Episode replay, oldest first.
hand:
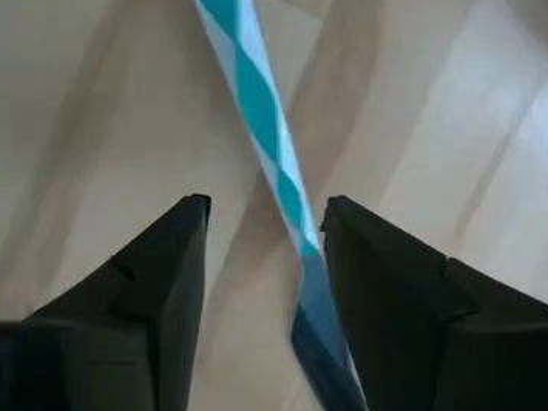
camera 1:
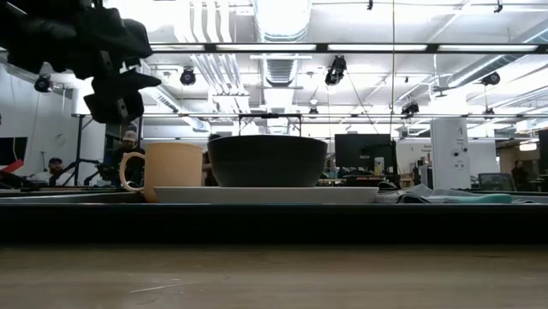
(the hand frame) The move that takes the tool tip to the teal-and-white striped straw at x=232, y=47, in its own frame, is 1.0 cm to the left, 3.2 cm up and 3.4 cm forward.
